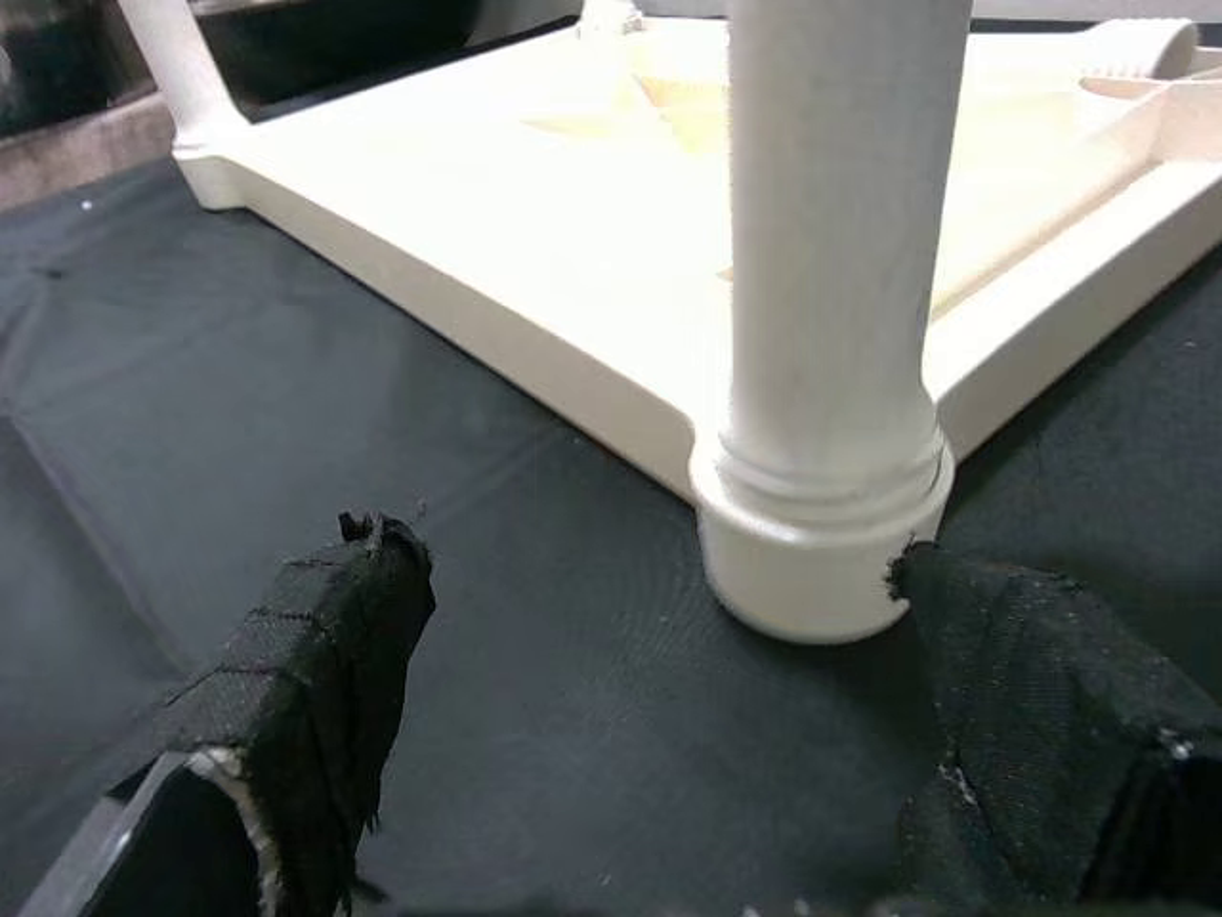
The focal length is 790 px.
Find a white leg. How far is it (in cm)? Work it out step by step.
Location: (176, 52)
Edges: (168, 107), (225, 86)
Apparent size = sqrt((225 - 168)^2 + (107 - 86)^2) = 61 px
True size: about 3.6 cm
Distance from the camera = focal length * true size / apparent size = 790 * 3.6 / 61 = 46.6 cm
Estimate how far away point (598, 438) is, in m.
0.234
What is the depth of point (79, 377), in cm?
32.3
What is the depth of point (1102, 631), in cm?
7.4
